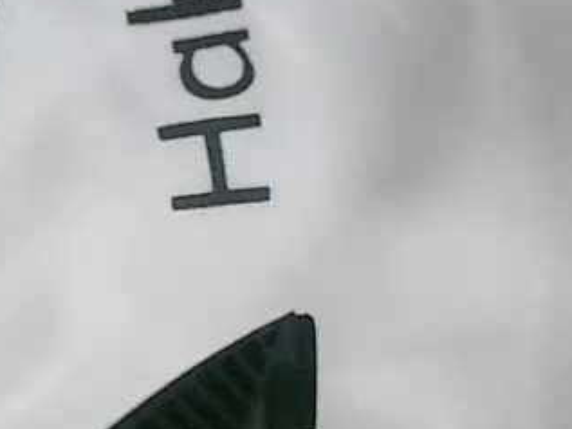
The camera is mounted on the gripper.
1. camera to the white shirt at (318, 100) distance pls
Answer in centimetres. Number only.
14.2
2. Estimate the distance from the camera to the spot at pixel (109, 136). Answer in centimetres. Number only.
14.9
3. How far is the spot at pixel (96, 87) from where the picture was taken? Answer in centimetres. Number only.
14.6
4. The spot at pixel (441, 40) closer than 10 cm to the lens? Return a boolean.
false
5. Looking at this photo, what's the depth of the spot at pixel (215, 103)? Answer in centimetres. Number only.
14.5
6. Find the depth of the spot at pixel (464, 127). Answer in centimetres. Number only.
14.2
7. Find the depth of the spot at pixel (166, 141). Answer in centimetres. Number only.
14.8
